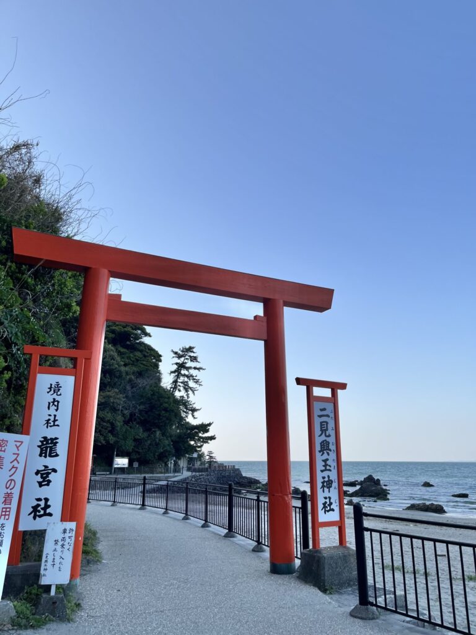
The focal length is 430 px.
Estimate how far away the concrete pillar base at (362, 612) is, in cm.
464.8
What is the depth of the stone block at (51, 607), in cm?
425.8
